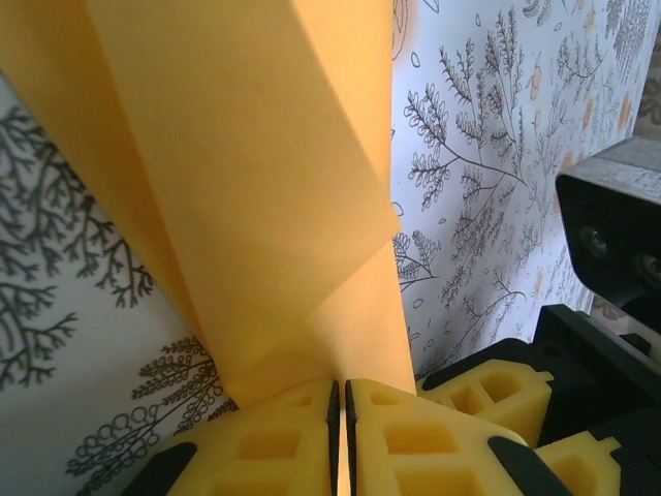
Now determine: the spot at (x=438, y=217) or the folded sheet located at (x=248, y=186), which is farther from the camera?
Comparing the spot at (x=438, y=217) with the folded sheet located at (x=248, y=186), the object at greater depth is the spot at (x=438, y=217).
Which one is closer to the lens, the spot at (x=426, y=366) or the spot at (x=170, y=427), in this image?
In the depth comparison of the spot at (x=426, y=366) and the spot at (x=170, y=427), the closer one is the spot at (x=170, y=427).
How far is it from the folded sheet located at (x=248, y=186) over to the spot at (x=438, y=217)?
A straight line from the folded sheet located at (x=248, y=186) to the spot at (x=438, y=217) would be 8 centimeters long.
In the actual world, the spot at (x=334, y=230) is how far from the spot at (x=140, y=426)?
Measured in 3D, the distance from the spot at (x=334, y=230) to the spot at (x=140, y=426) is 5 centimeters.
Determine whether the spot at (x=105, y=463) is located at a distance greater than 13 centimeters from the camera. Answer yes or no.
no
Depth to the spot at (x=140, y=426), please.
From where the picture was taken, the spot at (x=140, y=426) is about 6 centimeters away.
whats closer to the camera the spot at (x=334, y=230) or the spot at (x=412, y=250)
In the depth comparison of the spot at (x=334, y=230) and the spot at (x=412, y=250), the closer one is the spot at (x=334, y=230).
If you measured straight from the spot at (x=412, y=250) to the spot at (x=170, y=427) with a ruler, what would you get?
The actual distance between the spot at (x=412, y=250) and the spot at (x=170, y=427) is close to 8 centimeters.
